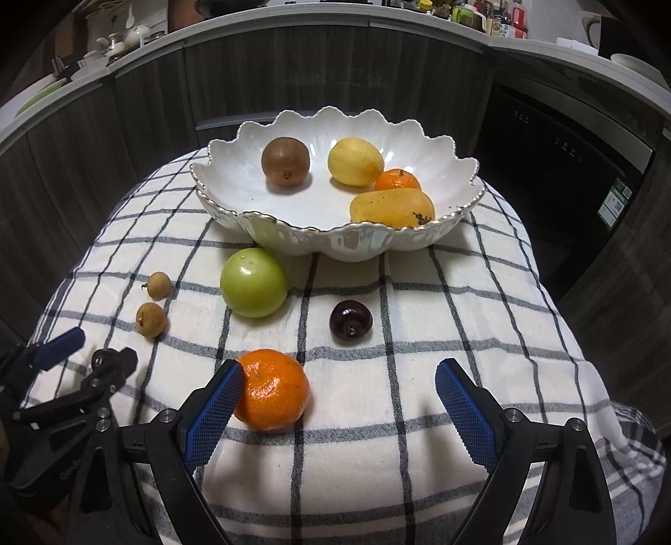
the green apple at (254, 287)–the cherry at (350, 321) distance = 6 centimetres
range to the cherry at (350, 321) = 16 centimetres
the tangerine at (273, 390) range from camera = 11 centimetres
closer to viewer the green apple at (254, 287) vs pixel (392, 71) = the green apple at (254, 287)
pixel (454, 197) depth estimate = 23 centimetres
pixel (328, 157) distance to camera = 26 centimetres
